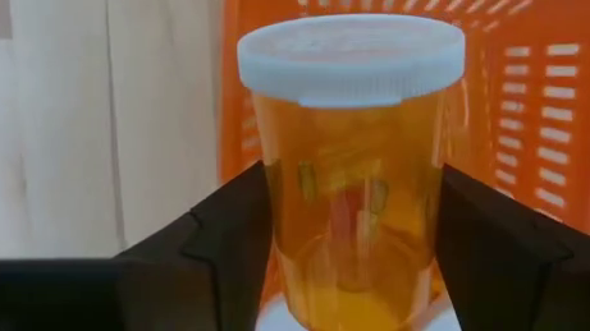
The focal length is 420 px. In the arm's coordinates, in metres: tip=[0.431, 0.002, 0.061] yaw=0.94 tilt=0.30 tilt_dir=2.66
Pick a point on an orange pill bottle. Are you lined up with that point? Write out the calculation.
Orange pill bottle: at (353, 179)
Where the gripper would land: (350, 175)
Gap right in the image ~ -0.001 m
Gap up in the image ~ 0.006 m
Image right, in the arm's axes = (cos(yaw), sin(yaw)) = (cos(0.94), sin(0.94)) = (0.590, 0.808)
Image up, in the arm's axes = (-sin(yaw), cos(yaw)) = (-0.808, 0.590)
Move = gap right * image right + gap up * image up = -0.001 * (0.590, 0.808) + 0.006 * (-0.808, 0.590) = (-0.005, 0.003) m
Target = tip + move = (0.431, 0.002) + (-0.005, 0.003) = (0.426, 0.005) m
Length of the move = sqrt((-0.005)**2 + 0.003**2) = 0.006 m
Lined up (within 0.02 m)? 0.006 < 0.02, so yes
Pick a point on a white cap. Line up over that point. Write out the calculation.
White cap: at (350, 58)
Where the gripper would land: (350, 175)
Gap right in the image ~ -0.002 m
Gap up in the image ~ 0.028 m
Image right, in the arm's axes = (cos(yaw), sin(yaw)) = (cos(0.94), sin(0.94)) = (0.590, 0.808)
Image up, in the arm's axes = (-sin(yaw), cos(yaw)) = (-0.808, 0.590)
Move = gap right * image right + gap up * image up = -0.002 * (0.590, 0.808) + 0.028 * (-0.808, 0.590) = (-0.024, 0.015) m
Target = tip + move = (0.431, 0.002) + (-0.024, 0.015) = (0.407, 0.017) m
Length of the move = sqrt((-0.024)**2 + 0.015**2) = 0.028 m
Lined up before the move (within 0.02 m)? 0.028 >= 0.02, so no
